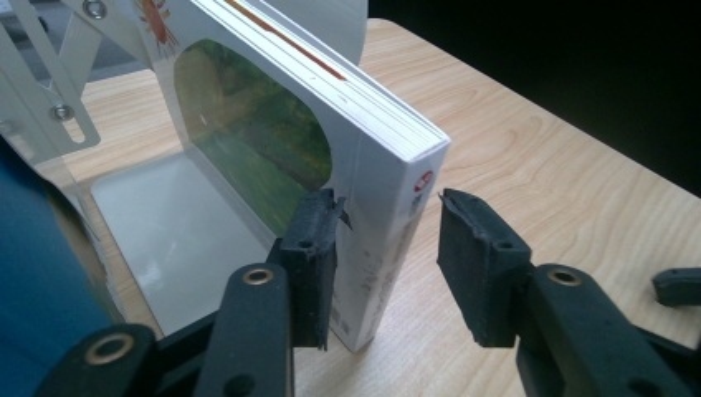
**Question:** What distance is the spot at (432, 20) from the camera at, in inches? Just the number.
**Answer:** 50.8

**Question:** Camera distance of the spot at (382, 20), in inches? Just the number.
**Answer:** 17.9

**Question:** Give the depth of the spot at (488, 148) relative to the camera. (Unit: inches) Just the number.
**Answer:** 12.0

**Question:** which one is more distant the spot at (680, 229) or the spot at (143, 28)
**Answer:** spot at (680, 229)

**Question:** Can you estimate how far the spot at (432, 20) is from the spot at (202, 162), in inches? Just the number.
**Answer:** 50.7

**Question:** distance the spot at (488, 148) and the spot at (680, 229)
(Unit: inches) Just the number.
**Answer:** 6.0

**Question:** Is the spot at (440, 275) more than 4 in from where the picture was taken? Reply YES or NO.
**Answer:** YES.

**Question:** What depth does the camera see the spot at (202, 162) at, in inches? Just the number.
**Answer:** 9.0

